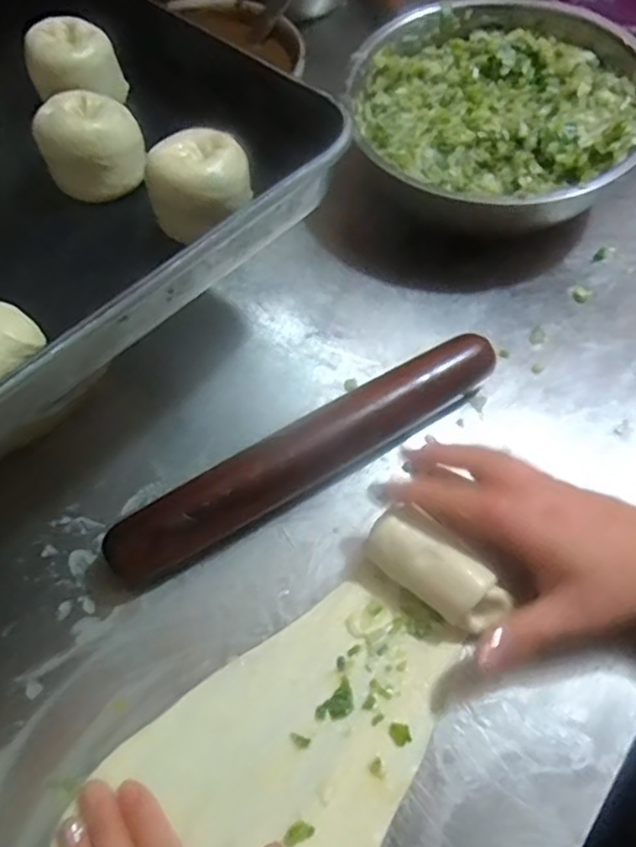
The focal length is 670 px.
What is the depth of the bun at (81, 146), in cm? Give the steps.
Opposite edges: (34, 142), (144, 142)
Actual size ≈ 6.8 cm
Size in pixels = 144 − 34 = 110 px
Distance = focal length × actual size / size in pixels = 670 × 6.8 / 110 = 41.4 cm
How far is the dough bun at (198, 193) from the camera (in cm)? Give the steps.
Opposite edges: (153, 211), (242, 146)
Actual size ≈ 6.3 cm
Size in pixels = √((242 − 153)² + (211 − 146)²) = 110 px
Distance = focal length × actual size / size in pixels = 670 × 6.3 / 110 = 38.4 cm
